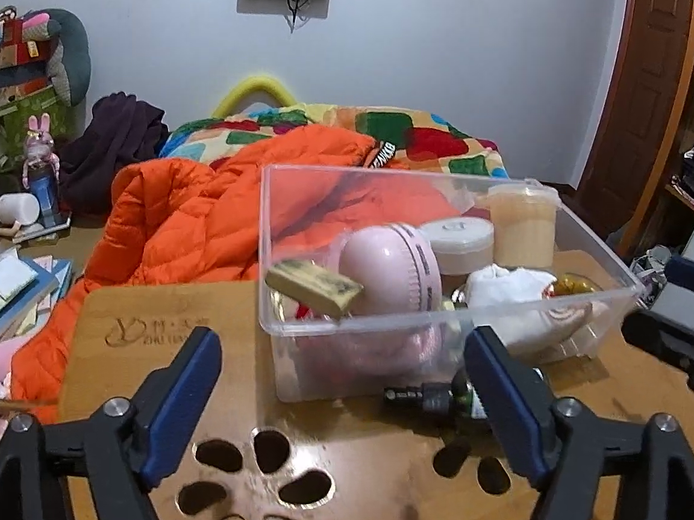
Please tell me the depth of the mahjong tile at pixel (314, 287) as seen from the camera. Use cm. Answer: 15.6 cm
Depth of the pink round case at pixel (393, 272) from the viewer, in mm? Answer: 167 mm
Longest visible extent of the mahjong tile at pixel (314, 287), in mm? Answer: 40 mm
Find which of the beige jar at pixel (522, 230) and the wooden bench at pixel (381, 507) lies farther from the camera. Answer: the beige jar
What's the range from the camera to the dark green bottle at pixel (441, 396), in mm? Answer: 181 mm
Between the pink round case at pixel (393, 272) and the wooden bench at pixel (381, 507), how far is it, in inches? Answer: 4.8 in
